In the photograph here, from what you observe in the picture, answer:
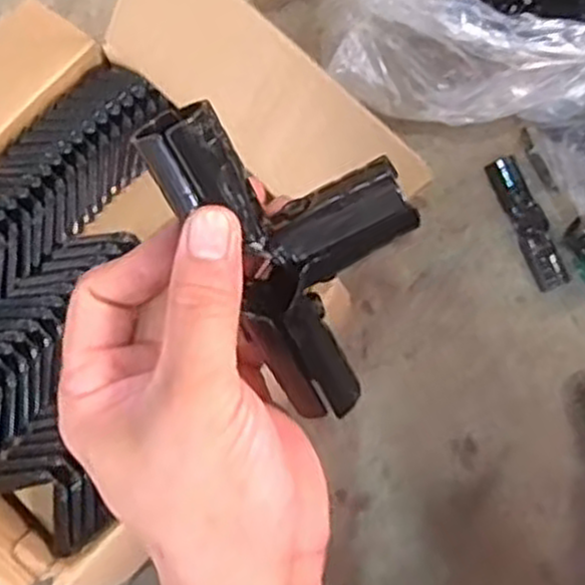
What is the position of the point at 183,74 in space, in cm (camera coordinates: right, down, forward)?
(-8.4, -16.8, 59.3)

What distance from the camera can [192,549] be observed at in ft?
0.890

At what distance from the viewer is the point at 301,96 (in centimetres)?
54.1

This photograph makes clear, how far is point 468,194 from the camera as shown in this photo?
0.753 metres

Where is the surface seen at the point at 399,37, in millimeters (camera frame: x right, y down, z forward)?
(93, -220, 659)

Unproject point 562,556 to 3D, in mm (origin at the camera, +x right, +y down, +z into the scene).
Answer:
(237, 224, 758)

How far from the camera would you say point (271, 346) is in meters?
0.311

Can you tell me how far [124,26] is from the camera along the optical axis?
0.591m

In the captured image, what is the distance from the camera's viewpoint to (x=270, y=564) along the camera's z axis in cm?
27.5

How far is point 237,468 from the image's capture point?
0.871 ft

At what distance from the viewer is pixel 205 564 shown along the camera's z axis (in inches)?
10.66

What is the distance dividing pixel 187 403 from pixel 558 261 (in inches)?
22.28

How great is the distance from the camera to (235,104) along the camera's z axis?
58.3 centimetres

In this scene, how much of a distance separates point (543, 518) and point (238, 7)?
52.5cm

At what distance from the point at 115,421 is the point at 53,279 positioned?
0.384 meters
